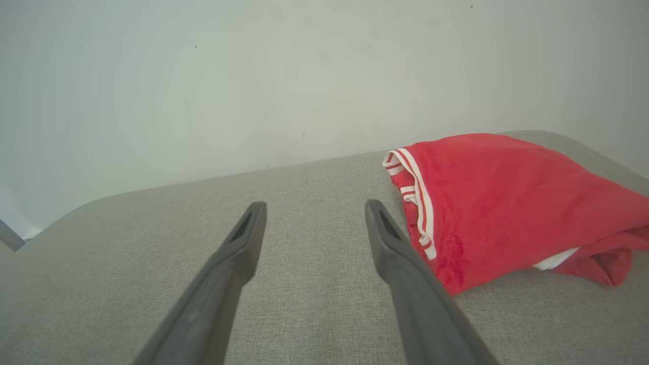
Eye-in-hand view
Let me know the depth of point (509,202). Report lengths in meters. Roughly is fine. 0.20
Let me know the depth of point (432,186). Report lengths in meters. Roughly is fine. 0.23
Let me know the depth of point (498,268). Report lengths in meters. Roughly is fine. 0.18
Let me know the depth of point (243,41). Report lengths in meters. Roughly is fine. 0.52
